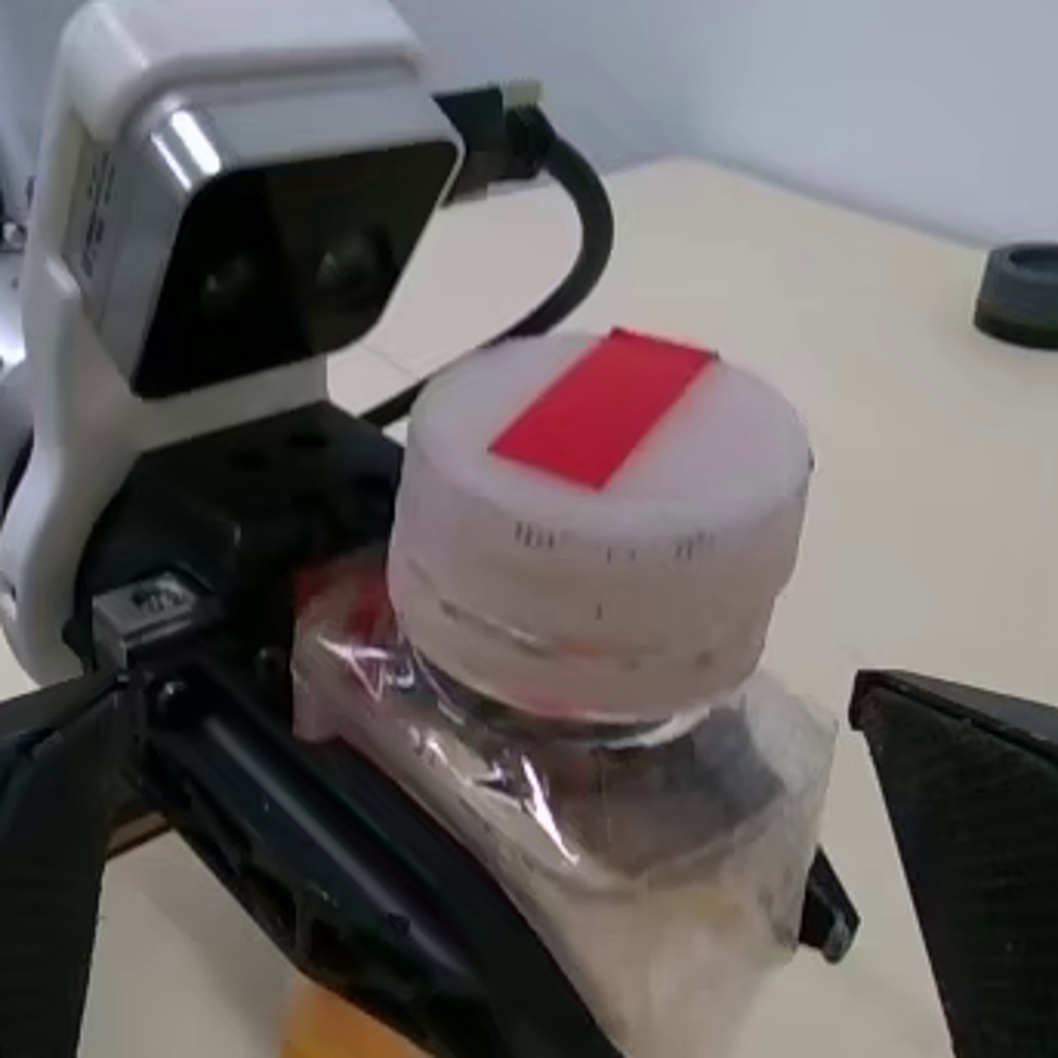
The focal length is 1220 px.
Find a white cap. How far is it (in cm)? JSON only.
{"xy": [612, 587], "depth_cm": 10.7}
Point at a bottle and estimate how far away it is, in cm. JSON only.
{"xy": [544, 664], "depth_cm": 11.3}
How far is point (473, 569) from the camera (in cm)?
11.1
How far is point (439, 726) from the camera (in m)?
0.13
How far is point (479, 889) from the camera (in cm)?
12.2
